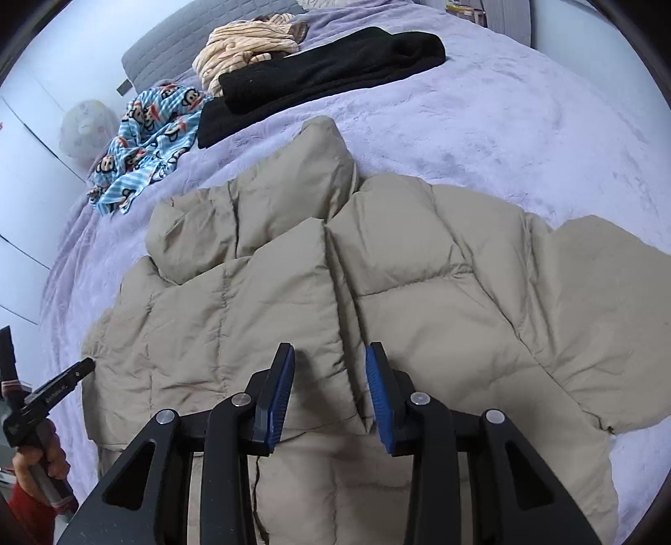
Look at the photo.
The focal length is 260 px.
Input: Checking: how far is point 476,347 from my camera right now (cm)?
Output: 12.8 centimeters
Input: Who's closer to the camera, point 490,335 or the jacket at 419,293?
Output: point 490,335
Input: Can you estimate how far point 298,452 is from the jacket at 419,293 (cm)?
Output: 13.0 centimeters
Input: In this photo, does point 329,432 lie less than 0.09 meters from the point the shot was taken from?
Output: nope
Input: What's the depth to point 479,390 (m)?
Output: 0.119 meters
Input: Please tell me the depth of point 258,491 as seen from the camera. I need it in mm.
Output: 138 millimeters
